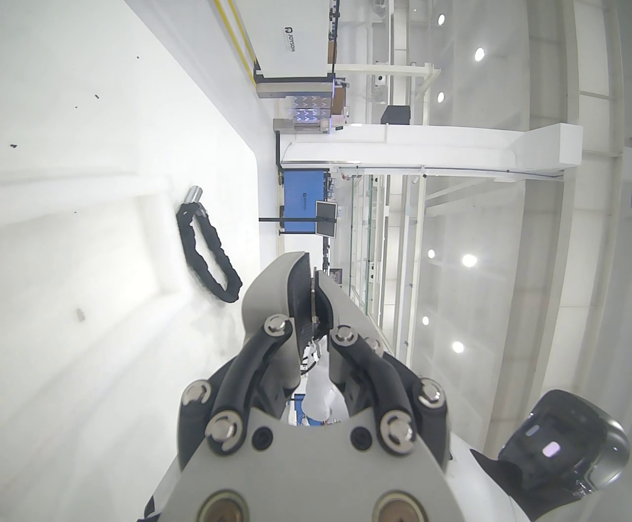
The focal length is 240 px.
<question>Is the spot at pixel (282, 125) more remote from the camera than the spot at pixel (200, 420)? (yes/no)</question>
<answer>yes</answer>
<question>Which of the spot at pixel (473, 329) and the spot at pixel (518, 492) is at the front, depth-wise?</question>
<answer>the spot at pixel (518, 492)</answer>
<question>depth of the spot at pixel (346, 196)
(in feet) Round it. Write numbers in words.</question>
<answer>eighteen feet</answer>
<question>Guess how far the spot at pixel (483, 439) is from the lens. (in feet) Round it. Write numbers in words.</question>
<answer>fourteen feet</answer>
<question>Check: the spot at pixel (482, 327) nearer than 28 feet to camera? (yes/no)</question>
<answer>yes</answer>
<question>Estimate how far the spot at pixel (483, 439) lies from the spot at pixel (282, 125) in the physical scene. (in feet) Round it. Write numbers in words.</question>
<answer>twenty-two feet</answer>
